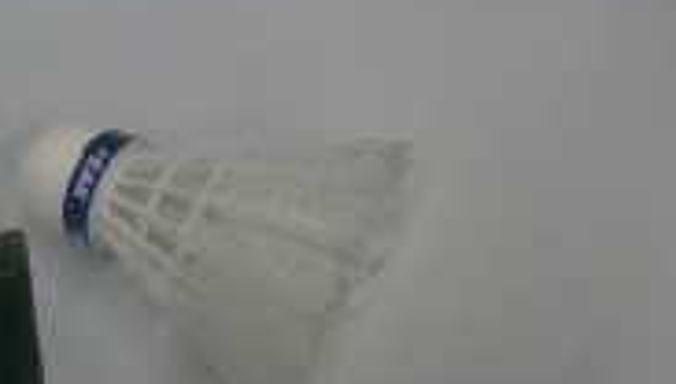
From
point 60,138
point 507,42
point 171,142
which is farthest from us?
point 507,42

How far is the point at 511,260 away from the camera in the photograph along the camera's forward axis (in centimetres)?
21.5

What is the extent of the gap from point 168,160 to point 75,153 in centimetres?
1.9

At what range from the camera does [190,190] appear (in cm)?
15.8

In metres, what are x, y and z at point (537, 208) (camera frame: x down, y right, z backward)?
(0.005, 0.055, -0.224)

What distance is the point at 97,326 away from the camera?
177 mm

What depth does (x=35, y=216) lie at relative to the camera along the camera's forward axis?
6.95 inches

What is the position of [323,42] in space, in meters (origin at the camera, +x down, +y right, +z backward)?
(-0.041, -0.004, -0.224)

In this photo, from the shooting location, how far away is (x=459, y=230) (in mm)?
214

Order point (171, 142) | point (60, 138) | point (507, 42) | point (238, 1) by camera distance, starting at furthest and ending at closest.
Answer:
point (507, 42)
point (238, 1)
point (171, 142)
point (60, 138)

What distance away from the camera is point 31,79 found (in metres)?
0.195

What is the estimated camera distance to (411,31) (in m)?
0.234

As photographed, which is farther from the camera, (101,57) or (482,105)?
(482,105)

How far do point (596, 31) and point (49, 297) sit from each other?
0.593 ft

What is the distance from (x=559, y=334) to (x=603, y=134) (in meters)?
0.065

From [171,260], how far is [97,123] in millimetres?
41

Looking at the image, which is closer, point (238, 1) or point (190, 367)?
point (190, 367)

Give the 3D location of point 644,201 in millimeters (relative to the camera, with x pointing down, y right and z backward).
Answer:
(3, 89, -235)

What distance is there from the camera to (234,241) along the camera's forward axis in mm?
152

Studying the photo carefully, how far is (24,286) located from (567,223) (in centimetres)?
16.9

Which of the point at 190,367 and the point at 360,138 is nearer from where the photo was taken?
the point at 190,367

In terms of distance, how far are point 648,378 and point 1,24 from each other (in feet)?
0.624

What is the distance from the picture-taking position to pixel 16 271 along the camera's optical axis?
0.084 meters
